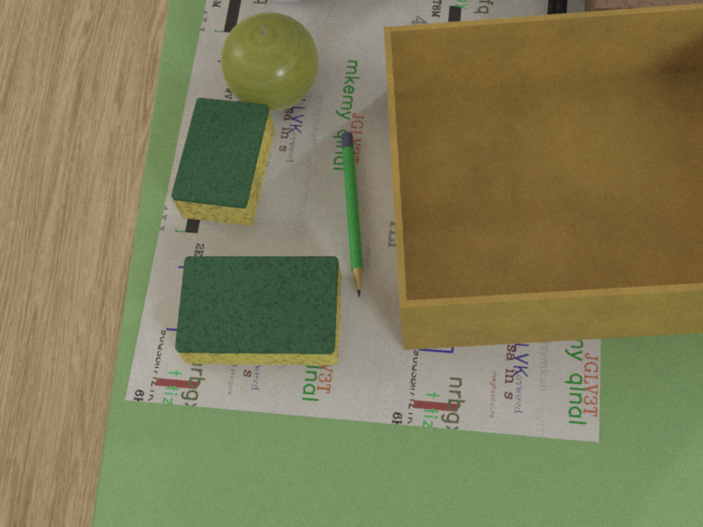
Tell me the distance between the camera and the pen seen at x=352, y=208.
A: 5.8 inches
B: 31.7 inches
C: 18.0 inches
D: 10.2 inches
B
Guess how far the sponge seen at x=223, y=161 is from the lens.
A: 49.1 inches
B: 20.1 inches
C: 12.9 inches
D: 31.5 inches
D
How far away does the spot at x=71, y=119 sit from the point where this was shot?
A: 14.7 inches
B: 69.8 inches
C: 32.0 inches
D: 152.2 inches
B
What is the distance between the camera and the spot at x=455, y=160?
A: 16.0 inches
B: 22.7 inches
C: 32.4 inches
C
I'd like to know the distance between the spot at x=696, y=195 and the sponge seen at x=223, y=161.
A: 21.2 inches
B: 14.3 inches
C: 31.6 inches
D: 46.9 inches
B
Estimate the camera's range to the spot at x=370, y=81.
A: 19.0 inches
B: 33.9 inches
B
How far is the spot at x=488, y=205 from where the picture was taken?
A: 31.7 inches
B: 46.0 inches
A
